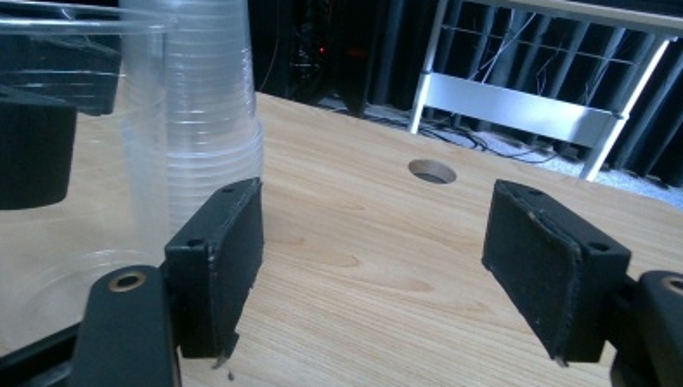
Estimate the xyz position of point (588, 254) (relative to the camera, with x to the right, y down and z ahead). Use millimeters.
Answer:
(42, 10, 65)

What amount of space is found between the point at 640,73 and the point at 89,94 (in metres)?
1.652

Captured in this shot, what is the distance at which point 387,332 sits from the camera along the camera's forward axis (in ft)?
0.700

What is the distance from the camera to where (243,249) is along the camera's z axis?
0.089m

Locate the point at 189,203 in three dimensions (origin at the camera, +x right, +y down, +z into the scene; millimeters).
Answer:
(-81, 6, 200)

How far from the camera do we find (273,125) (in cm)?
43.1

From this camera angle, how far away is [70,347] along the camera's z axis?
0.065 m

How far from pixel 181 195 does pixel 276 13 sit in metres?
1.428

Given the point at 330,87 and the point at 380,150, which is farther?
the point at 330,87

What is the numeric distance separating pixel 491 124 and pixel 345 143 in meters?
1.881

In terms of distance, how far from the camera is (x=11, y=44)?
0.370 ft

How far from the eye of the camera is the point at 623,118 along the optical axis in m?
1.375

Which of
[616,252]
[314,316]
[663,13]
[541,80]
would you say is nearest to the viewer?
[616,252]

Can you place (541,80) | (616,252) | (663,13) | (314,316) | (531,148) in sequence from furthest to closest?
(531,148) → (541,80) → (663,13) → (314,316) → (616,252)

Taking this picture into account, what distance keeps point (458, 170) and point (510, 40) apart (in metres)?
1.602

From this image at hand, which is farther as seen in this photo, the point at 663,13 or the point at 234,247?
the point at 663,13

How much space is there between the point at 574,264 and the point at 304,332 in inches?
6.48

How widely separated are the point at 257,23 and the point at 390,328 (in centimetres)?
151.1

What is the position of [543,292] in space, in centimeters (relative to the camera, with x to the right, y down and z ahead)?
(4.1, 2.0, 7.6)

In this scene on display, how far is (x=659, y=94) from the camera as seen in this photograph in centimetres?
172.9

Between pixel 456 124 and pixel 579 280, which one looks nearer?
pixel 579 280

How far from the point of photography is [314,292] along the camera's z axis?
0.231 metres

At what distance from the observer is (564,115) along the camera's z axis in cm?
148.8
